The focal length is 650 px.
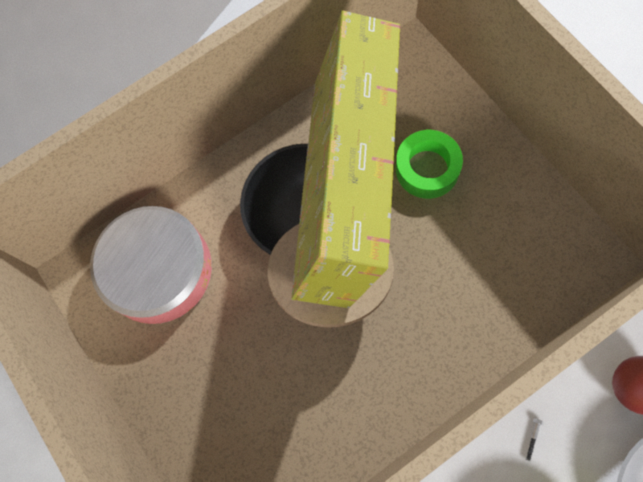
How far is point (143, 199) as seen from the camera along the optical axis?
52.5cm

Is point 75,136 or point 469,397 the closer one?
point 75,136

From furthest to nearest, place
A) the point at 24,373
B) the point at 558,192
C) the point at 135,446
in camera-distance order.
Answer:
the point at 558,192, the point at 135,446, the point at 24,373

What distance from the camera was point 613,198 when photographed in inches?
18.33

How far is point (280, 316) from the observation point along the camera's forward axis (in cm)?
49.0

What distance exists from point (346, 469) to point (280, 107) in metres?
0.291

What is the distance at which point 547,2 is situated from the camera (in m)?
0.559

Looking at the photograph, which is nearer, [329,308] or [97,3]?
[329,308]

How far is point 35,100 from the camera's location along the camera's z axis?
1.409 metres

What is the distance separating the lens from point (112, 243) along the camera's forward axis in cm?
47.8

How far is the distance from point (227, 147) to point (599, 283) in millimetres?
309

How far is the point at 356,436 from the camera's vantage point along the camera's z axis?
46.1 centimetres

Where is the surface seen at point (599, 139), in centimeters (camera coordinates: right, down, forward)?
(18.8, -6.9, 43.6)

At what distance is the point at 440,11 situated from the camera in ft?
1.700

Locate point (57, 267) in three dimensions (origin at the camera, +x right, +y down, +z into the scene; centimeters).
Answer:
(-20.9, 2.1, 51.3)

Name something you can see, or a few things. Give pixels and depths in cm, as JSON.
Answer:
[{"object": "bolt", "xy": [534, 438], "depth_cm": 45.1}, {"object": "box", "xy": [349, 165], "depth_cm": 37.9}, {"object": "can", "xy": [150, 265], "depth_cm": 47.1}]

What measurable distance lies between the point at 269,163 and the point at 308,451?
21.6cm

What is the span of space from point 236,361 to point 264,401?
3.6cm
